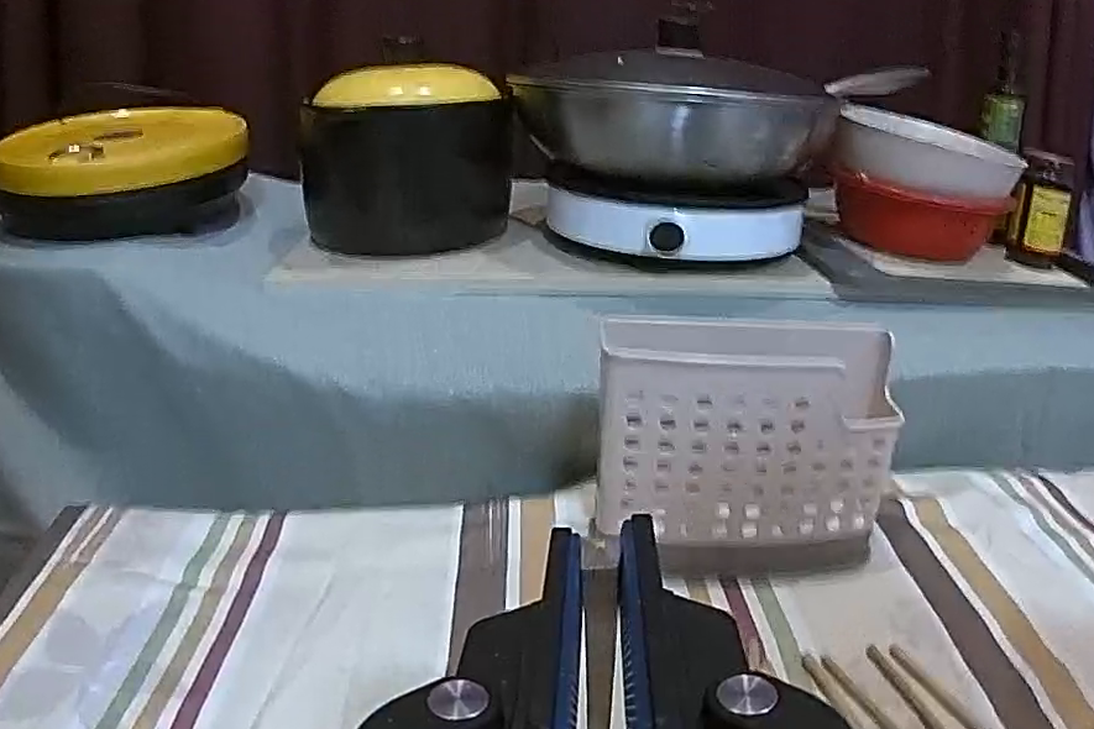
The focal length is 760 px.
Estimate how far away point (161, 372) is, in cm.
55.4
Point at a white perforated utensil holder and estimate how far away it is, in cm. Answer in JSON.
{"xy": [749, 436], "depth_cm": 42.4}
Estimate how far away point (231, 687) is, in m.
0.334
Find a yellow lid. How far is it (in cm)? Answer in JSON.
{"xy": [104, 152], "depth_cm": 58.7}
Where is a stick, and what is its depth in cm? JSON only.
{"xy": [907, 693], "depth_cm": 35.4}
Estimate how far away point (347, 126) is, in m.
0.620
